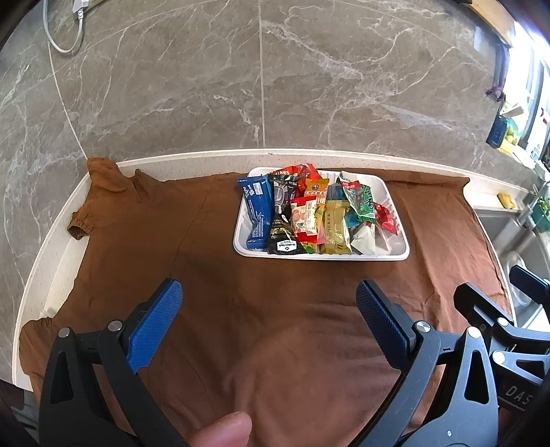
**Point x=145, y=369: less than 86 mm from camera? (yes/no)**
No

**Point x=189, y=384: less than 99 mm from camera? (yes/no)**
No

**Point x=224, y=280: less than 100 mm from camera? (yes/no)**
No

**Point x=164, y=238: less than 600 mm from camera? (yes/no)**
Yes

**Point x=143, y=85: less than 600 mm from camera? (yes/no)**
Yes

